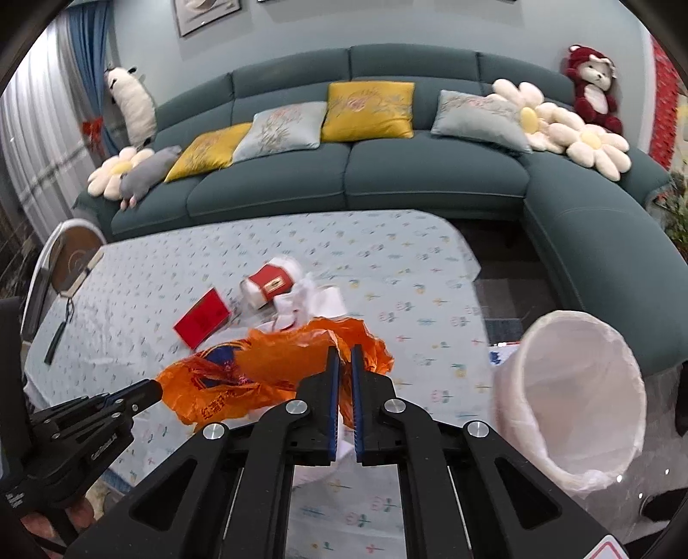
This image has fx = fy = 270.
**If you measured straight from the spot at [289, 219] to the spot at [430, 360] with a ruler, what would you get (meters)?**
0.416

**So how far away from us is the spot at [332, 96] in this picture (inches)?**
42.5

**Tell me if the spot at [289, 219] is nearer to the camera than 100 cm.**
yes

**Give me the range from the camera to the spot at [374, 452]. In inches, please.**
2.6

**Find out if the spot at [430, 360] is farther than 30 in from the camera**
no

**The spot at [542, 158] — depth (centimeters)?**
80.6

